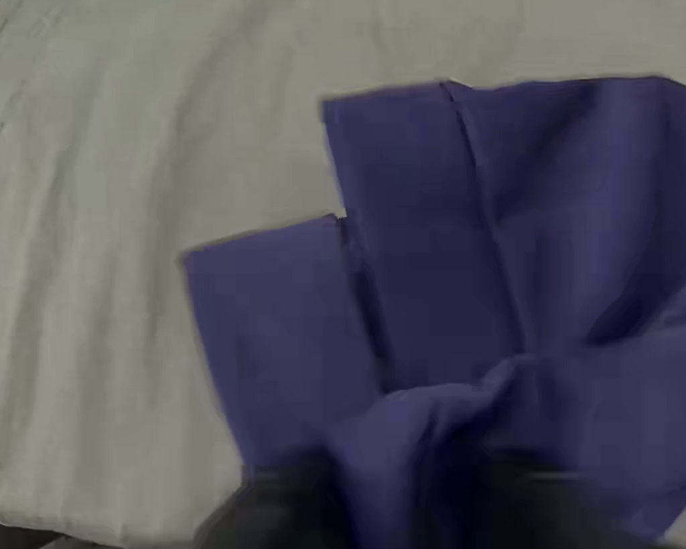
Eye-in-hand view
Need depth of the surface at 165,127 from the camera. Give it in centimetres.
18.9 cm.
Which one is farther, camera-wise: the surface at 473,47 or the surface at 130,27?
The surface at 130,27.
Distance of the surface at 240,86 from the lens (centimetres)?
19.5 cm.
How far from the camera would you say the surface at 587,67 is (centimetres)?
18.4 cm.
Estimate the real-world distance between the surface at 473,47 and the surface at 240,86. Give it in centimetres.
13.5 cm.
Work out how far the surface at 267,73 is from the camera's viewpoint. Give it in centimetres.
19.6 cm.
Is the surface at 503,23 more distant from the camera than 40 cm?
Nope.
